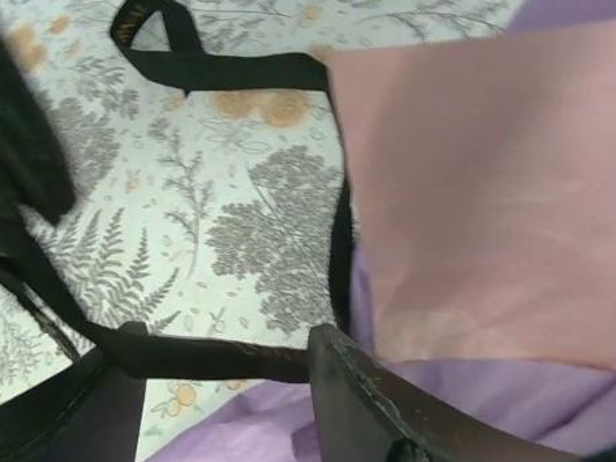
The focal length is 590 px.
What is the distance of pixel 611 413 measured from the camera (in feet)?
0.65

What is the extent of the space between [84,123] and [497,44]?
364 millimetres

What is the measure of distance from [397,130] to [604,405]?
11.4cm

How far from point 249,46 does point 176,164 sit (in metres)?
0.10

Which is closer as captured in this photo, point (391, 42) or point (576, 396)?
point (576, 396)

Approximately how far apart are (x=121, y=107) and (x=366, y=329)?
28.5cm

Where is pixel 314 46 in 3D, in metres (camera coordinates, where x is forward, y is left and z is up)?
(0.383, -0.003, 0.117)

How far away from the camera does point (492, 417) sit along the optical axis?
21.0 cm

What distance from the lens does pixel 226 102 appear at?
39.1cm

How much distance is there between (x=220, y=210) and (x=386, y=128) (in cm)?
20.4

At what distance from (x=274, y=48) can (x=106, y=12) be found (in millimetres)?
188

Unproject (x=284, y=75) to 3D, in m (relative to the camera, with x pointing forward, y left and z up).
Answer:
(0.379, 0.016, 0.099)

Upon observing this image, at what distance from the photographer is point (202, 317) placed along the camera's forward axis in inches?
12.89

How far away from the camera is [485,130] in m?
0.16

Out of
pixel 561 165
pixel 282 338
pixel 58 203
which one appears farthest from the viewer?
pixel 282 338

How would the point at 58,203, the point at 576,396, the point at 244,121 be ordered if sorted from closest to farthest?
the point at 58,203 → the point at 576,396 → the point at 244,121

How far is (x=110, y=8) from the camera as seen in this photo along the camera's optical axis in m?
0.49

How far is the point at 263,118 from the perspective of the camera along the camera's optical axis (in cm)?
37.3

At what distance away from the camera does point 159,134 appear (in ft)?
1.32

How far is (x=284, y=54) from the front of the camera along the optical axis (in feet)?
1.27

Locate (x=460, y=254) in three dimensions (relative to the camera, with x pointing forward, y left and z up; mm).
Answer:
(192, -47, -8)

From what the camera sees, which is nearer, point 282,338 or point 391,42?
point 282,338

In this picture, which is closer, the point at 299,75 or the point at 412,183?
the point at 412,183
